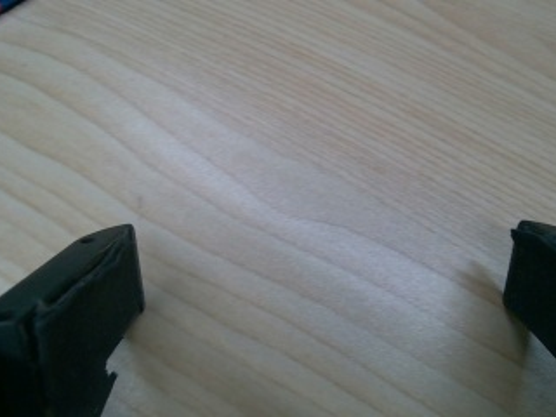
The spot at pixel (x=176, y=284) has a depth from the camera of 9.9 centimeters.
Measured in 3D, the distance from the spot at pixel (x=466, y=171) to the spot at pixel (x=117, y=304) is 10.0 centimeters.
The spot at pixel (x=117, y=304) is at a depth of 7.4 centimeters.
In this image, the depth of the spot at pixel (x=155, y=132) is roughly 12.1 centimeters.
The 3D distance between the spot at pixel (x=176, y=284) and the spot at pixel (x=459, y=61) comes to 11.9 centimeters.
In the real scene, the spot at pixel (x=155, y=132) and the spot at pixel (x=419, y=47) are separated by 9.7 centimeters, point to point.
